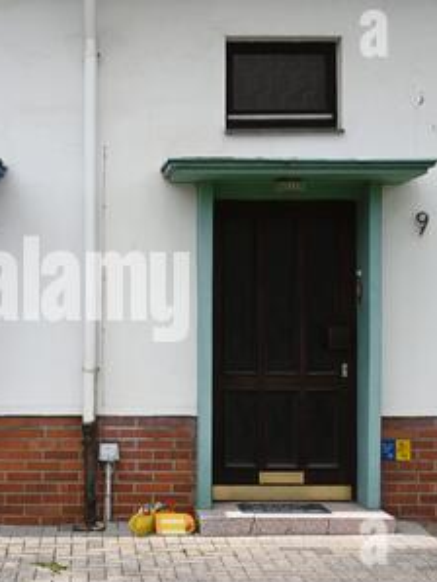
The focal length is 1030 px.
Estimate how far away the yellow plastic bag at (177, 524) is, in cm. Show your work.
Edge pixels: (154, 523), (196, 523)
Real size ≈ 30.9 cm
Apparent size = 196 − 154 = 42 px
Depth = focal length × real size ÷ apparent size = 1030 × 30.9 ÷ 42 = 757.8 cm
